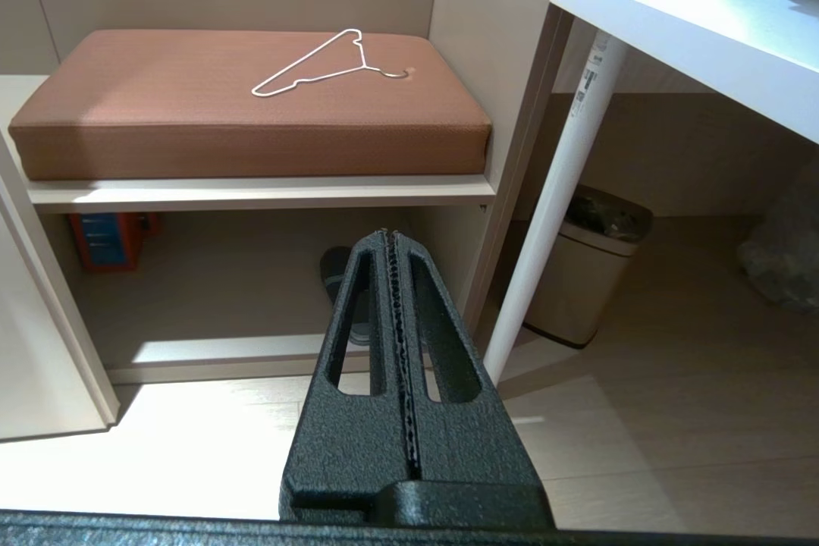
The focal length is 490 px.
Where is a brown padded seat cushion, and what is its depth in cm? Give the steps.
Location: (144, 111)
Edges: (24, 106), (473, 98)
Size in pixels = √((473 − 24)² + (106 − 98)²) = 449 px
Real size ≈ 66.8 cm
Distance from the camera = focal length × real size ÷ size in pixels = 490 × 66.8 ÷ 449 = 72.9 cm
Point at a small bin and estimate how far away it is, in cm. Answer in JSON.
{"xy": [606, 226], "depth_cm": 91.1}
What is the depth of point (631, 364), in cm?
104.0
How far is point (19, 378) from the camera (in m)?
0.757
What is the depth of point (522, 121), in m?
0.667
